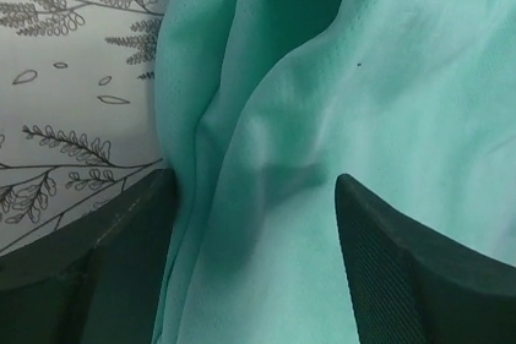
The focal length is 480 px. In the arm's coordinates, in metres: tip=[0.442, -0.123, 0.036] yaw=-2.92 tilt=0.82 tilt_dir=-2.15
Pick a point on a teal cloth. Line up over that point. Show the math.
Teal cloth: at (329, 47)
Going straight down, the gripper lands at: (250, 180)
Error right in the picture ≈ 0.004 m
Error up in the picture ≈ 0.045 m
Picture right, in the arm's axes = (cos(yaw), sin(yaw)) = (cos(-2.92), sin(-2.92)) = (-0.976, -0.220)
Picture up, in the arm's axes = (-sin(yaw), cos(yaw)) = (0.220, -0.976)
Move = error right × picture right + error up × picture up = 0.004 × (-0.976, -0.220) + 0.045 × (0.220, -0.976) = (0.006, -0.045) m
New position = tip + move = (0.442, -0.123) + (0.006, -0.045) = (0.448, -0.168) m
Length of the move = √(0.006² + (-0.045)²) = 0.045 m
Already lined up (within 0.02 m)? 0.045 ≥ 0.02, so no
